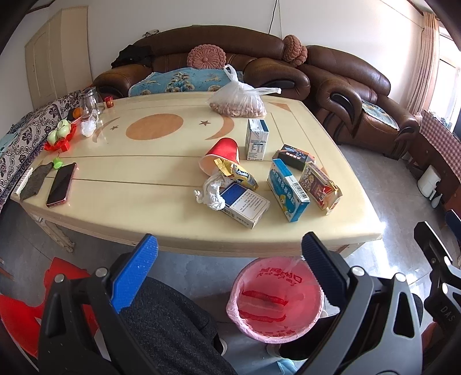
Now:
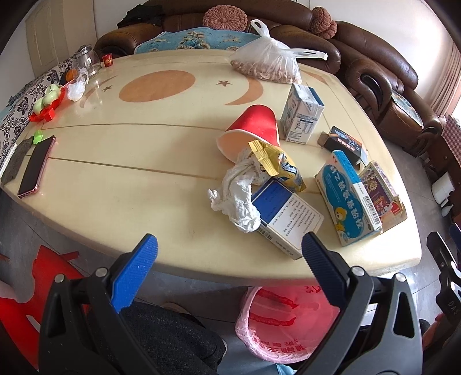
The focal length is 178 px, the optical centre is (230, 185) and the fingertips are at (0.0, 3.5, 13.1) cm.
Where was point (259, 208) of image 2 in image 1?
[224, 198]
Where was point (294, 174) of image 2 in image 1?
[246, 177]
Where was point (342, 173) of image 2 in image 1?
[278, 172]
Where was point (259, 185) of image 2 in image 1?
[226, 186]
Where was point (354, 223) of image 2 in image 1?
[290, 201]
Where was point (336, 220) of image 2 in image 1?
[282, 204]
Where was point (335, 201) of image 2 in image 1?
[278, 191]
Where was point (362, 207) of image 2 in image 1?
[292, 189]
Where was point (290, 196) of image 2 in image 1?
[245, 191]
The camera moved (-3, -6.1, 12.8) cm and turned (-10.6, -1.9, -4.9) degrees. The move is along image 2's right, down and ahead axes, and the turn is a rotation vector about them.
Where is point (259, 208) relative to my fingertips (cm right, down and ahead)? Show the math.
In image 1: (224, 198)
Lens distortion: small
Corrected for the turn = (224, 198) rotated by (10.6, 1.9, 4.9) degrees = (230, 165)
Shift in y = 165 - 208 = -43 px
Pixels from centre = 165 - 185 = -20 px
Depth = (focal length · move down - pixels from centre · move ahead) / shift = (178 · (-6.1) - (-20) · 12.8) / (-43) = (-1085.8 - (-256)) / (-43) = -829.8 / (-43) = 19.3 cm
Right of the camera = (x - centre x) · depth / focal length = (259 - 230) · 19.3 / 178 = 3.1 cm
Down from the camera = (y - centre y) · depth / focal length = (208 - 185) · 19.3 / 178 = 2.5 cm
Offset = (right, down, depth) - fingertips = (3.1, 2.5, 19.3) - (0.0, 3.5, 13.1) = (3.1, -1.0, 6.2) cm
Would closing now pinch that exact spot? no
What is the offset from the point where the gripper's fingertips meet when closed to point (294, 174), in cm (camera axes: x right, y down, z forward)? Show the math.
In image 1: (246, 177)
Lens distortion: too large to triangulate
Depth ≈ 20.1 cm
Right of the camera ≈ 7.6 cm
Down from the camera ≈ -1.3 cm
Offset = (right, down, depth) - fingertips = (7.6, -1.3, 20.1) - (0.0, 3.5, 13.1) = (7.6, -4.8, 7.0) cm
Would closing now pinch that exact spot? no
